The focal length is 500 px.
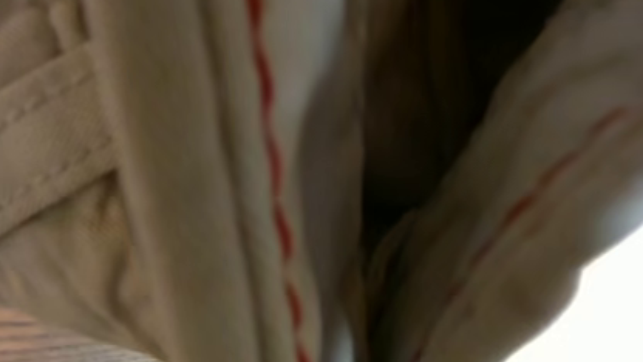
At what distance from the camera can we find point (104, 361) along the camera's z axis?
211mm

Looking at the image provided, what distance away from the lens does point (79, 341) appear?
20.7cm

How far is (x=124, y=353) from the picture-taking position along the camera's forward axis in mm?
213

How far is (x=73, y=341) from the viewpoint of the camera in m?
0.21

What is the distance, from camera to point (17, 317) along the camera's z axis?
19.9 centimetres
